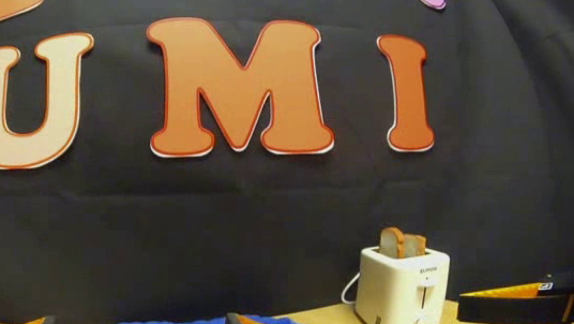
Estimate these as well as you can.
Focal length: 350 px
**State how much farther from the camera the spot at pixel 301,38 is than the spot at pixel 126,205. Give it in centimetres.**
13.2

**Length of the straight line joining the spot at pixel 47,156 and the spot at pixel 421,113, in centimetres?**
78.9

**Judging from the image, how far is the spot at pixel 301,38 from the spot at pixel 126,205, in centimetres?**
50.1

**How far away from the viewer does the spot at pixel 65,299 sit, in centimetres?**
48.8

